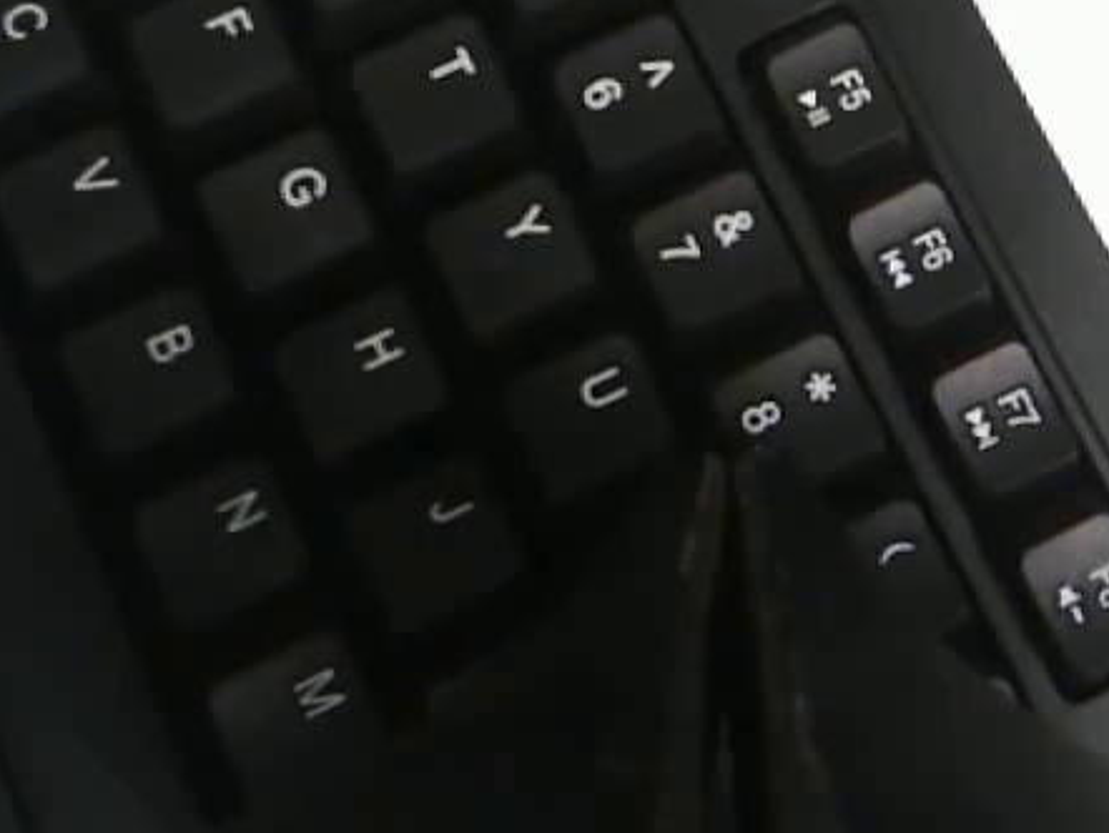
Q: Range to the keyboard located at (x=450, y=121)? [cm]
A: Looks like 13.0 centimetres.
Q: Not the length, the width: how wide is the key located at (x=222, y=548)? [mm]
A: 14 millimetres or so.
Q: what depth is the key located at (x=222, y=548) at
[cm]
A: Roughly 12.3 centimetres from the viewpoint.
